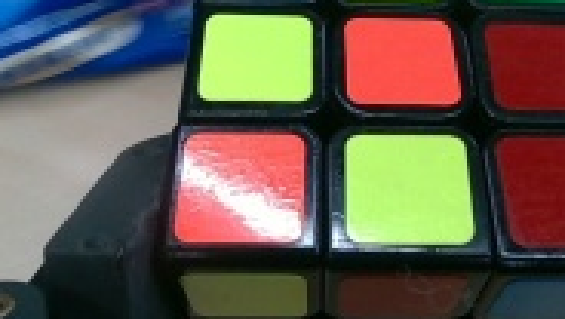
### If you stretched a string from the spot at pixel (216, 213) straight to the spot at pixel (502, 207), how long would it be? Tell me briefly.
About 1.3 inches.

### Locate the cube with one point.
(397, 78)

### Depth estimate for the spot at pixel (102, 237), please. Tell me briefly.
Estimated at 2.8 inches.

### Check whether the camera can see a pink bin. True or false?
False.

